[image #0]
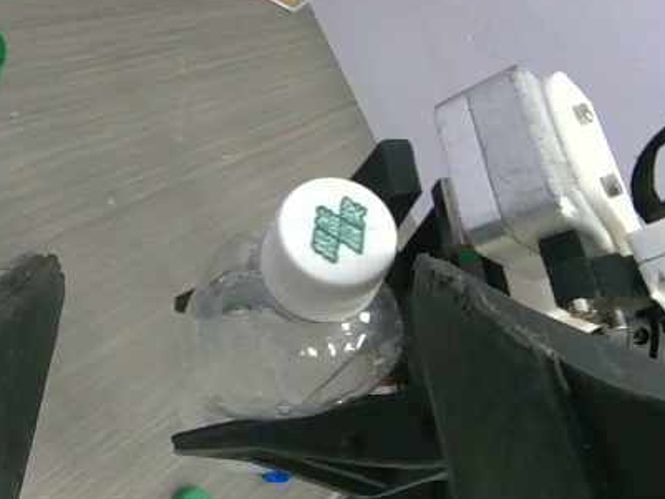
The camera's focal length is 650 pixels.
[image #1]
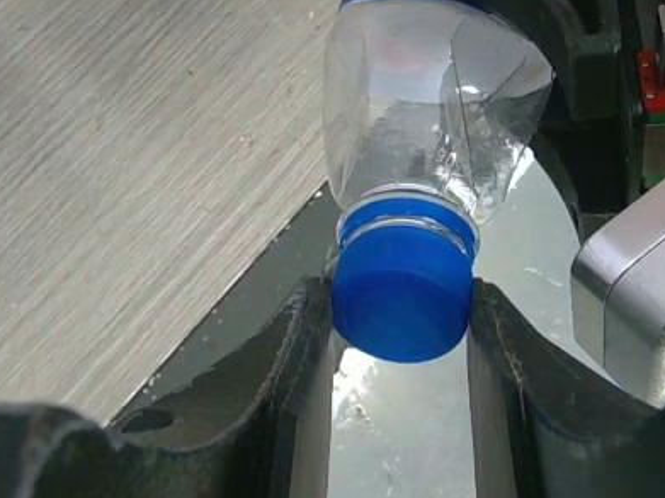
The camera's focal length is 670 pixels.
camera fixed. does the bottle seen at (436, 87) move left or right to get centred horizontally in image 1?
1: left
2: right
1
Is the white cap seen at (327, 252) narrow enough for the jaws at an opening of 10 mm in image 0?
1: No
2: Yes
1
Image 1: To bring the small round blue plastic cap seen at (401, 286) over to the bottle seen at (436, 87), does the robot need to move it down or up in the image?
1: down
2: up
2
